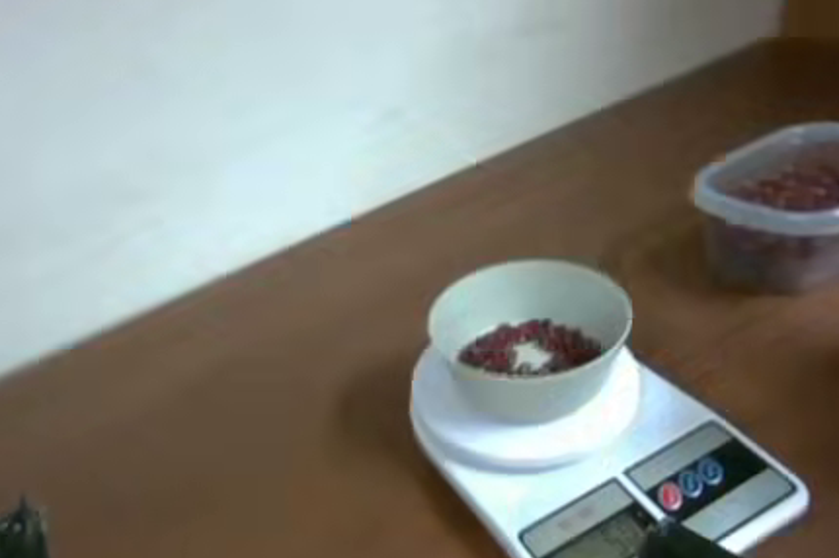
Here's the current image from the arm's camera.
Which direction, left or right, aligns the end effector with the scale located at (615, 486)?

right

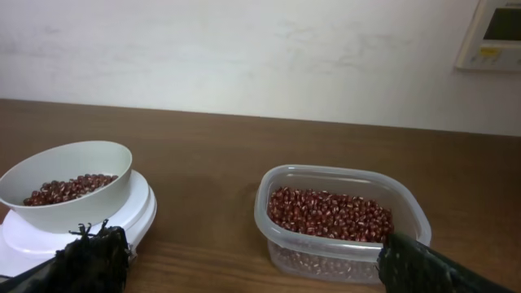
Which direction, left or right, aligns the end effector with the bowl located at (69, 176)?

left

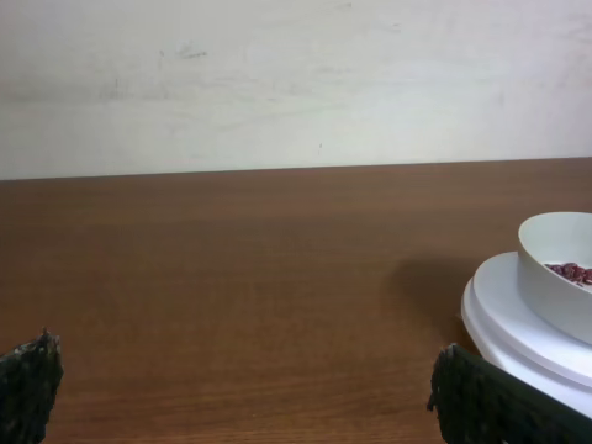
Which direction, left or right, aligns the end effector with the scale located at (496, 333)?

right

